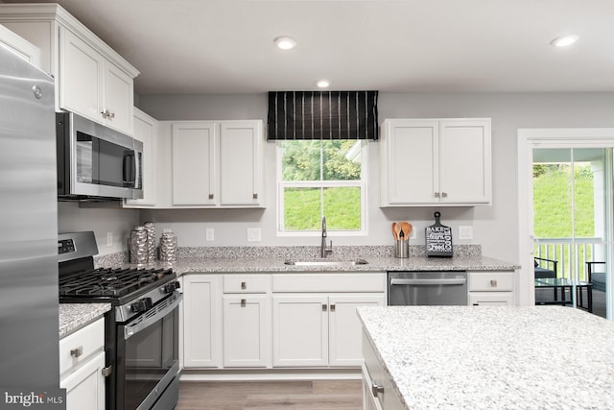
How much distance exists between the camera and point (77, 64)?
1907 millimetres

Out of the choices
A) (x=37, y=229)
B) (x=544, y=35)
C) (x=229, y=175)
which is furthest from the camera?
(x=229, y=175)

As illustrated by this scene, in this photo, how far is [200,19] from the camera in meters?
2.11

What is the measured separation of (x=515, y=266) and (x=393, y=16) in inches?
79.2

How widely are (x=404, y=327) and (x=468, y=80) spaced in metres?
2.55

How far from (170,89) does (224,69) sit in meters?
0.75

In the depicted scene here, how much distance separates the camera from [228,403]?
261 centimetres

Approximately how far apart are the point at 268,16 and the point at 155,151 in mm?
1576

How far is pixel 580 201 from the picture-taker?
3455 mm

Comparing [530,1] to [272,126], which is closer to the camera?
[530,1]

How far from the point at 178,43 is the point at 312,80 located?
111 centimetres

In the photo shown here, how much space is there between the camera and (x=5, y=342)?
31.0 inches

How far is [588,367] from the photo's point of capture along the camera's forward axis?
0.96 m

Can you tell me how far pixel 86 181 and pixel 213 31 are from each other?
1136 mm

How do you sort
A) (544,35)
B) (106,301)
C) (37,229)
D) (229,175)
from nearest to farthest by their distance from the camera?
(37,229) < (106,301) < (544,35) < (229,175)

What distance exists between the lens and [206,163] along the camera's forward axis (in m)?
3.18

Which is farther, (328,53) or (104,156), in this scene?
(328,53)

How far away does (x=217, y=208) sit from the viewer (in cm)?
334

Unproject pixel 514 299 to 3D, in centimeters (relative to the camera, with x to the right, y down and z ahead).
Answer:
(158, 71, 284)

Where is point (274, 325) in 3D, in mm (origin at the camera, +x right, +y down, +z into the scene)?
(-248, 926, 2887)

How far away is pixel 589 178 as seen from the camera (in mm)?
3475

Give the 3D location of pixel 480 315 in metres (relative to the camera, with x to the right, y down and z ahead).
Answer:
(0.67, 0.43, 1.45)

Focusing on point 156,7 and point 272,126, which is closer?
point 156,7
